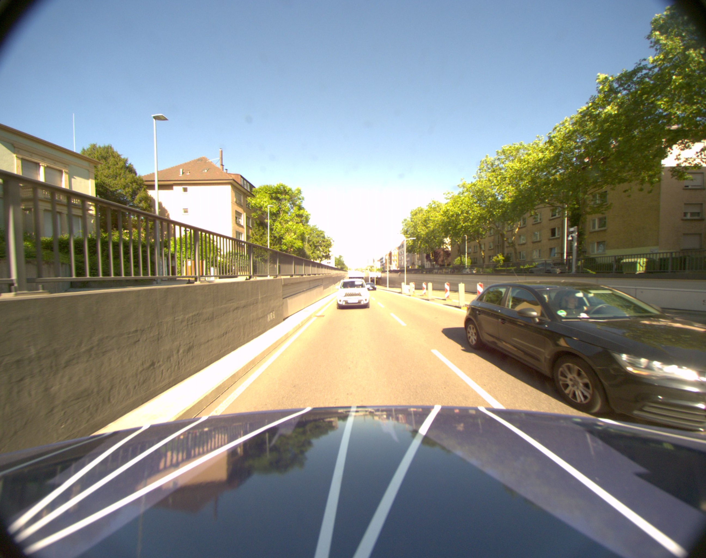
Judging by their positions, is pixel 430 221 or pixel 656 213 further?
pixel 430 221

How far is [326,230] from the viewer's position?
208 feet

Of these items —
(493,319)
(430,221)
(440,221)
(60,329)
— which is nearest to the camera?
(60,329)

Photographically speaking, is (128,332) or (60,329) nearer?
(60,329)

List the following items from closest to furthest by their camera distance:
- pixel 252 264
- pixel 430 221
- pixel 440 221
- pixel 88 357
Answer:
pixel 88 357 < pixel 252 264 < pixel 440 221 < pixel 430 221

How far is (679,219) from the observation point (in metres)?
22.7

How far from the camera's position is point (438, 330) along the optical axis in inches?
310

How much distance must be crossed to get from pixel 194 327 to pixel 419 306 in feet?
41.4

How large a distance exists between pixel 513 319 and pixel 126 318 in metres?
5.37

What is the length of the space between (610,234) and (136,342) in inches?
1548

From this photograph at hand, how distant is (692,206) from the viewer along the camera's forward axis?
22.7 metres

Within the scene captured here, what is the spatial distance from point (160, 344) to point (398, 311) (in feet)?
35.7

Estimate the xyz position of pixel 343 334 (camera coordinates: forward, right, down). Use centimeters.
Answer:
(782, -35, 165)

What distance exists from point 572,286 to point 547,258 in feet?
80.1

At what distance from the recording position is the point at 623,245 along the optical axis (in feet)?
84.5

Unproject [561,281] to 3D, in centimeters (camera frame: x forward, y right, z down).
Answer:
(1710, 1427, -4)

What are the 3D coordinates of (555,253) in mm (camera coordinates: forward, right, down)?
(34885, 28294, -3929)

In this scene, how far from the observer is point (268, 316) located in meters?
7.16

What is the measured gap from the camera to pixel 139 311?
290 cm

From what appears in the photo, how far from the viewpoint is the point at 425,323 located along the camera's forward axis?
9279 mm

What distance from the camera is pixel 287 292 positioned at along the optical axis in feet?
31.7

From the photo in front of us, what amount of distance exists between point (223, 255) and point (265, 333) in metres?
2.50

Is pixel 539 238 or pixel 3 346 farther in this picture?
pixel 539 238
